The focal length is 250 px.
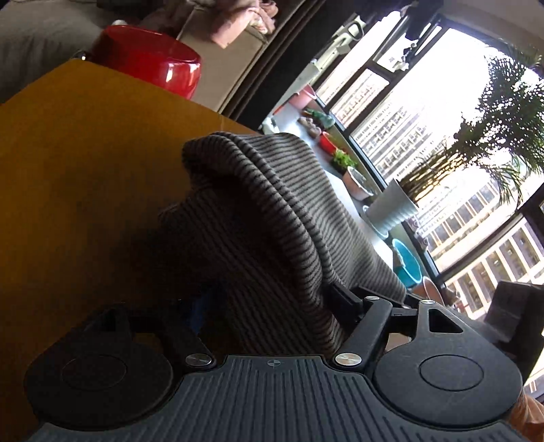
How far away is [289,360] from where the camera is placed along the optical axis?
0.204ft

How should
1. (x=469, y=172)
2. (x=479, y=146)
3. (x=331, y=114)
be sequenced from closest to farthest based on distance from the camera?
(x=479, y=146) < (x=469, y=172) < (x=331, y=114)

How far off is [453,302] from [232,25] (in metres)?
2.062

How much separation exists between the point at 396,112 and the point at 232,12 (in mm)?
2440

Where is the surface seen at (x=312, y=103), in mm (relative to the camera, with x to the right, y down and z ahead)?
(575, -1741, 3348)

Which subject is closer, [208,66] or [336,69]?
[208,66]

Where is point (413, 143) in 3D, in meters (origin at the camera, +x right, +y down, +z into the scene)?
(1.388, -0.798, 2.127)

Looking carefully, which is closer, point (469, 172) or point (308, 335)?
point (308, 335)

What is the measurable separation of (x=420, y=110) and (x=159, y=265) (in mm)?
2758

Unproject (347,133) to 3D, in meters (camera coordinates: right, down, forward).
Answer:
(0.910, -1.103, 2.834)

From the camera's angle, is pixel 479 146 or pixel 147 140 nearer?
pixel 147 140

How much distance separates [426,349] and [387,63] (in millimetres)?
3436

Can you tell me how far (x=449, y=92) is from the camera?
1.773 metres

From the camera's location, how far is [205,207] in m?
0.131

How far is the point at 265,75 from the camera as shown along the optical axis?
89.2cm

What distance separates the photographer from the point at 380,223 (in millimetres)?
1788

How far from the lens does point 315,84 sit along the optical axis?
11.657ft

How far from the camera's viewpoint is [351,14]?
36.47 inches

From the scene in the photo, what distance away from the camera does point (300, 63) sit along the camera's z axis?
3.713ft

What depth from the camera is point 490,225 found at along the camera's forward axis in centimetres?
139.6

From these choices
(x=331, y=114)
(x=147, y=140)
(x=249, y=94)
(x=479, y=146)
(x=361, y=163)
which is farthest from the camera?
(x=331, y=114)

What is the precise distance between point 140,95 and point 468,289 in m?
2.201

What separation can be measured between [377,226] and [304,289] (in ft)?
6.096
